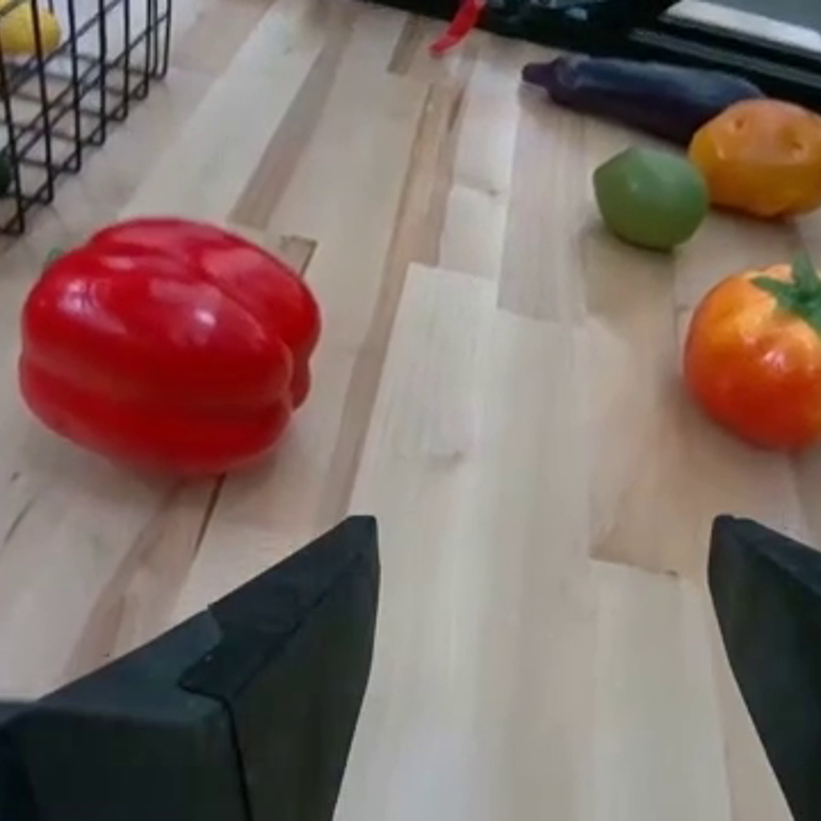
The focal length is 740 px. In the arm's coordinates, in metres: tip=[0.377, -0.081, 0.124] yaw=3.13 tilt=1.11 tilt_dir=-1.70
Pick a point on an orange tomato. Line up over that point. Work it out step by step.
Orange tomato: at (787, 352)
Where the gripper would land: (410, 799)
Offset right in the image: about 0.125 m
Offset up in the image: about 0.146 m
Image right, in the arm's axes = (cos(yaw), sin(yaw)) = (cos(3.13), sin(3.13)) = (-1.000, 0.012)
Image up, in the arm's axes = (-sin(yaw), cos(yaw)) = (-0.012, -1.000)
Move = offset right * image right + offset up * image up = 0.125 * (-1.000, 0.012) + 0.146 * (-0.012, -1.000) = (-0.127, -0.144) m
Target = tip + move = (0.377, -0.081) + (-0.127, -0.144) = (0.250, -0.225) m
Distance to move = sqrt((-0.127)^2 + (-0.144)^2) = 0.192 m
Lined up already (within 0.02 m)? 0.192 >= 0.02, so no
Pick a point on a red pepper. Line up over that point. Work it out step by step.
Red pepper: at (172, 343)
Where the gripper would land: (410, 799)
Offset right in the image: about -0.084 m
Offset up in the image: about 0.095 m
Image right, in the arm's axes = (cos(yaw), sin(yaw)) = (cos(3.13), sin(3.13)) = (-1.000, 0.012)
Image up, in the arm's axes = (-sin(yaw), cos(yaw)) = (-0.012, -1.000)
Move = offset right * image right + offset up * image up = -0.084 * (-1.000, 0.012) + 0.095 * (-0.012, -1.000) = (0.083, -0.096) m
Target = tip + move = (0.377, -0.081) + (0.083, -0.096) = (0.460, -0.177) m
Distance to move = sqrt(0.083^2 + (-0.096)^2) = 0.127 m
Lined up already (within 0.02 m)? 0.127 >= 0.02, so no
